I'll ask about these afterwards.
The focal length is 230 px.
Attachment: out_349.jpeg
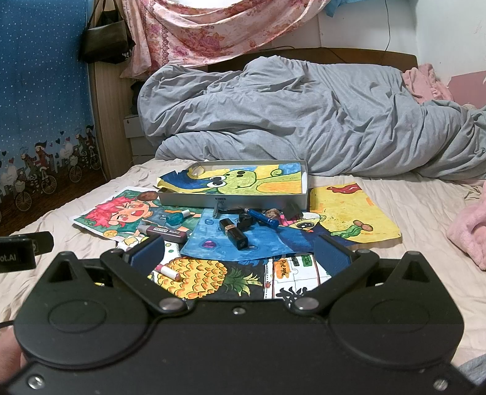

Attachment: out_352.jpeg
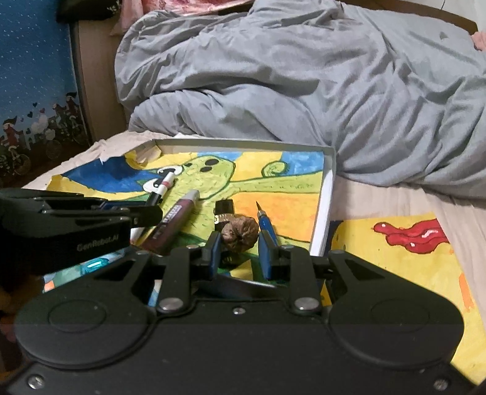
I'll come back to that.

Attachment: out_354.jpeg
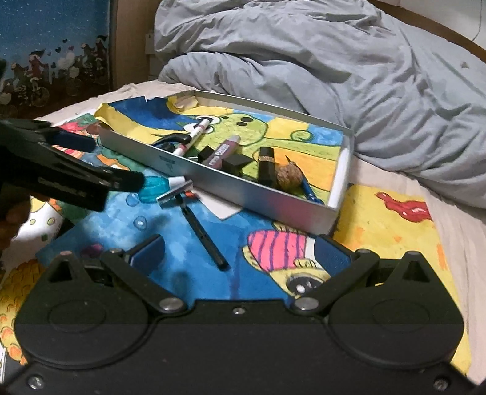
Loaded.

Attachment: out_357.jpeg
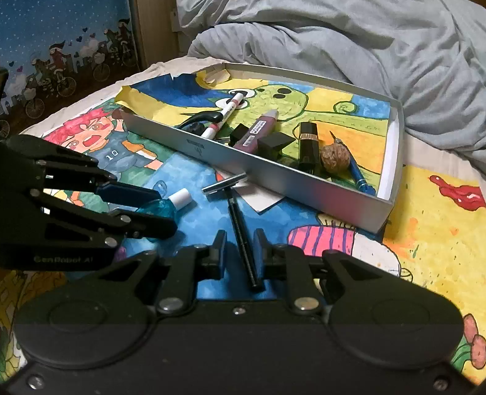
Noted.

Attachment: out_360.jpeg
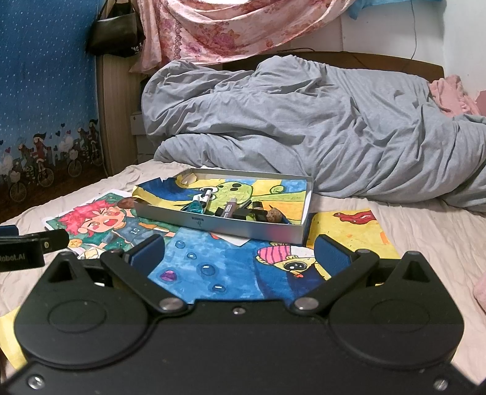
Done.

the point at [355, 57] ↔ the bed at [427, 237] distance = 1.188m.
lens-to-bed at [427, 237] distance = 0.311m.
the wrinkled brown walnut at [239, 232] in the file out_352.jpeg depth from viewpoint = 0.143m.
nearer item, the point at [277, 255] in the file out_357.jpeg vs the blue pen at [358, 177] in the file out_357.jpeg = The point at [277, 255] in the file out_357.jpeg.
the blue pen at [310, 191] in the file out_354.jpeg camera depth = 0.243m.
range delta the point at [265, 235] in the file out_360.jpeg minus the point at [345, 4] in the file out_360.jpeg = -0.498m.
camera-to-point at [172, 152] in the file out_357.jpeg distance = 0.261m.
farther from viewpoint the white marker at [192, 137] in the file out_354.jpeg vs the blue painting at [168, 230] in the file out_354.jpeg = The white marker.
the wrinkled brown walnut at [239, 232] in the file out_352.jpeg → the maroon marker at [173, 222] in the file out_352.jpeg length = 0.105m.
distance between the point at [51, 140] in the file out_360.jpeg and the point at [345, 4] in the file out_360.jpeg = 1.739m.
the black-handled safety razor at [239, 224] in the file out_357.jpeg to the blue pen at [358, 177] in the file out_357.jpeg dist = 0.124m.
